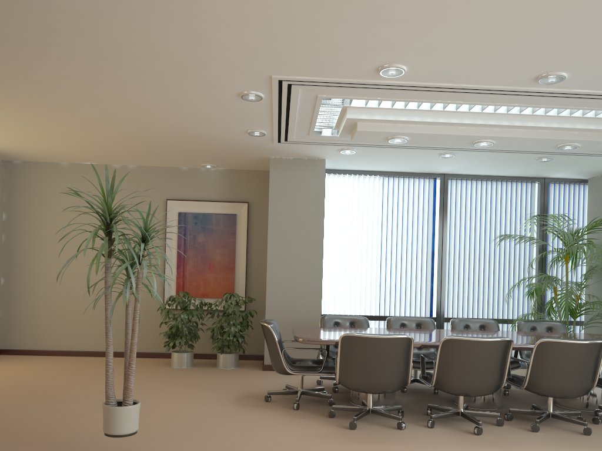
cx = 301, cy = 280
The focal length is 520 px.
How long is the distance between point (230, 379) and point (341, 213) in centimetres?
317

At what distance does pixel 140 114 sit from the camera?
18.3 feet

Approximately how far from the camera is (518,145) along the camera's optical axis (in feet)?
18.7

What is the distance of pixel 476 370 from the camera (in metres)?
4.49

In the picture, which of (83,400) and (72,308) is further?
(72,308)

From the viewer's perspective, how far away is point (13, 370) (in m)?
6.81

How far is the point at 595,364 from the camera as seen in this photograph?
4.57 metres

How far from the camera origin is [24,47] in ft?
13.2

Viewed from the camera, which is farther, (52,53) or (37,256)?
(37,256)

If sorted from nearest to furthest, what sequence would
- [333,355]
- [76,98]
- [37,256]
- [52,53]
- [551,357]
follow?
[52,53] → [551,357] → [76,98] → [333,355] → [37,256]

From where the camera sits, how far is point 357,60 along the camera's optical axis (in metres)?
4.07

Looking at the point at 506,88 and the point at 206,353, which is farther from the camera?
the point at 206,353

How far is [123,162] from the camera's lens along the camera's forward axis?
803 centimetres

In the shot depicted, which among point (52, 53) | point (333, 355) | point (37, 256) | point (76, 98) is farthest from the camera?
point (37, 256)

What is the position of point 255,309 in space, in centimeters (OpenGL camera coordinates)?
(-73, -46, -828)

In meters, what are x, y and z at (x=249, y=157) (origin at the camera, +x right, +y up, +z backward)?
(-0.74, 1.77, -7.41)

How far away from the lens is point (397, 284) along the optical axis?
8.21m

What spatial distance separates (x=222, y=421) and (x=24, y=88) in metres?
3.65

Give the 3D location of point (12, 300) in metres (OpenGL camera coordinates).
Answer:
(-4.51, -0.32, -8.11)

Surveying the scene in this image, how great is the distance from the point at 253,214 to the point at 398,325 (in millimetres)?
3048

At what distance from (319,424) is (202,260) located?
13.9ft

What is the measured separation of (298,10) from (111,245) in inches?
78.2

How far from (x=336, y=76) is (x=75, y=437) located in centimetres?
365
